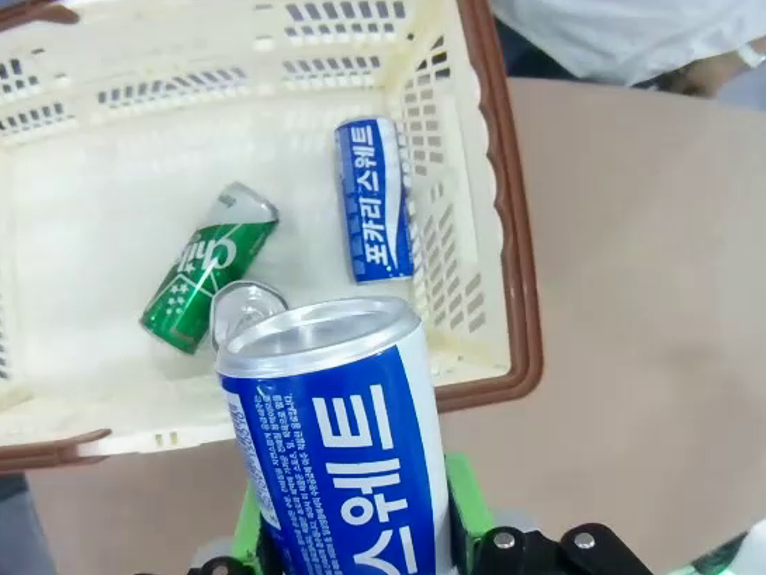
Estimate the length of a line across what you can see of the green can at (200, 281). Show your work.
True size: about 13.1 cm
Edge pixels: (163, 340), (258, 194)
Size in pixels = sqrt((258 - 163)^2 + (340 - 194)^2) = 174 px
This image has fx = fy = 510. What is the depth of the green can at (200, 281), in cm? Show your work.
Distance from the camera = focal length * true size / size in pixels = 510 * 13.1 / 174 = 38.4 cm
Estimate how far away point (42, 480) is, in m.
0.42
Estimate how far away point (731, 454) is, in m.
0.52
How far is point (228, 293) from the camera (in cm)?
29.4
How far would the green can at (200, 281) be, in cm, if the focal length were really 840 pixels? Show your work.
Distance from the camera = focal length * true size / size in pixels = 840 * 13.1 / 174 = 63.2 cm
